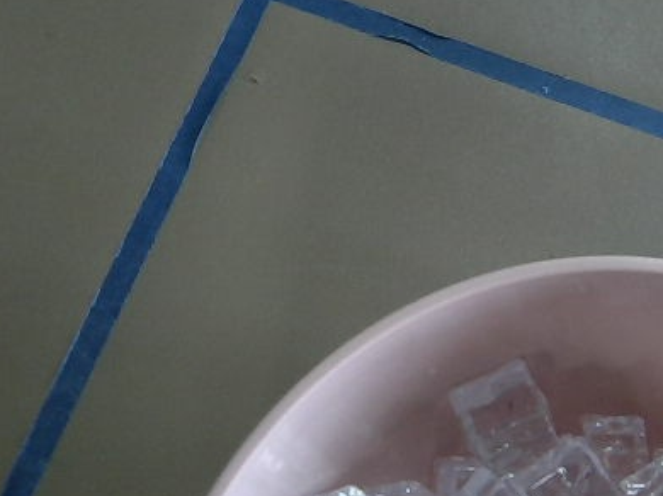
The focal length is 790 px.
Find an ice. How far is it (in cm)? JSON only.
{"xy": [502, 406], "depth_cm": 22.7}
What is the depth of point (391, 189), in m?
0.282
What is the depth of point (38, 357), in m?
0.262
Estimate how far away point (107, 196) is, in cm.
27.6
